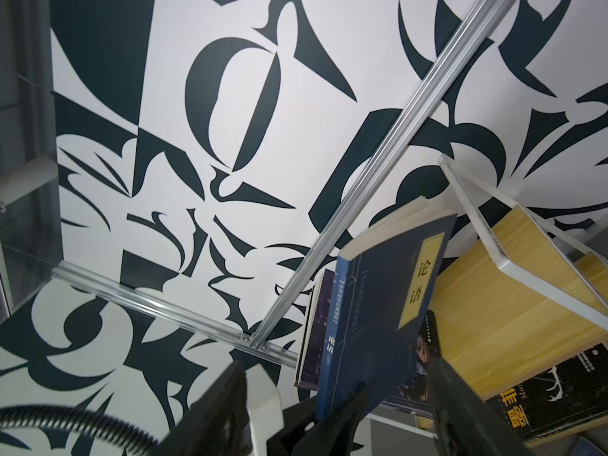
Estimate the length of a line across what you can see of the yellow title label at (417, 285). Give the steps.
Physical size ≈ 8.4 cm
Opposite edges: (404, 325), (434, 236)
Apparent size = √((434 − 404)² + (325 − 236)²) = 94 px
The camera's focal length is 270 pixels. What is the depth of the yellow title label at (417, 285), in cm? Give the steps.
Depth = focal length × physical size / apparent size = 270 × 8.4 / 94 = 24.1 cm
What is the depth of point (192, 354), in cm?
74.3
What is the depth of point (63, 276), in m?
0.691
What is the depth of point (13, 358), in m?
0.570
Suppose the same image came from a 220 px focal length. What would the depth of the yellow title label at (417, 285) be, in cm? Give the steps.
Depth = focal length × physical size / apparent size = 220 × 8.4 / 94 = 19.7 cm
